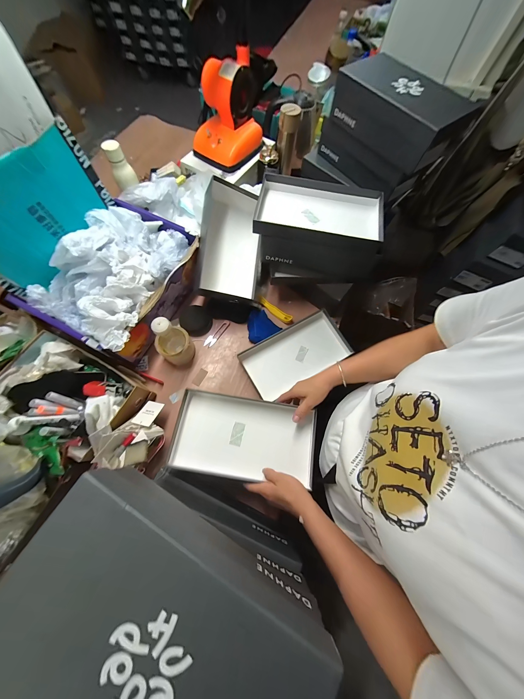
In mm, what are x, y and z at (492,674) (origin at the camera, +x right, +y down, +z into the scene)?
(146, 205, 144)

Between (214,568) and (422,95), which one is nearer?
(214,568)

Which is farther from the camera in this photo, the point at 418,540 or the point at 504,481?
the point at 418,540

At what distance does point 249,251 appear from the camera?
2.641 ft

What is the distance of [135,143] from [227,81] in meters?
0.613

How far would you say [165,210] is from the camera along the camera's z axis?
2.388ft

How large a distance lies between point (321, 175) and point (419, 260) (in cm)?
65.7

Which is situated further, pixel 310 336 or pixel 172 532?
pixel 310 336

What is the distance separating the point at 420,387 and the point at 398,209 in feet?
3.432

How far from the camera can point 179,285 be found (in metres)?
0.663

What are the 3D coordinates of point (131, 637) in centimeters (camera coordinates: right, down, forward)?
(-11.3, 25.0, 19.8)

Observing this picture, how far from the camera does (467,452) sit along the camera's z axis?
19.1 cm

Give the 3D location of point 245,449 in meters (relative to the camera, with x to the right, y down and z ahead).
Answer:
(-0.037, 0.223, 0.509)

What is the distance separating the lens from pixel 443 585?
0.175 metres

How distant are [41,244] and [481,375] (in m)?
0.854

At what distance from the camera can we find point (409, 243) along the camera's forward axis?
1.011 meters

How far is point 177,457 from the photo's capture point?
0.480 metres

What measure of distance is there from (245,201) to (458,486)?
0.742 m

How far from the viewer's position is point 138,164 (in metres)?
1.027

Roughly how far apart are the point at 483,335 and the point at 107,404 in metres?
0.656

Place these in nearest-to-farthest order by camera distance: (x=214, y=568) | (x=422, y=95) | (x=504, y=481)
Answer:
(x=504, y=481), (x=214, y=568), (x=422, y=95)

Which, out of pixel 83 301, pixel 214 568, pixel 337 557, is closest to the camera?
pixel 214 568

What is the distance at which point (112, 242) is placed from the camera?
601 millimetres
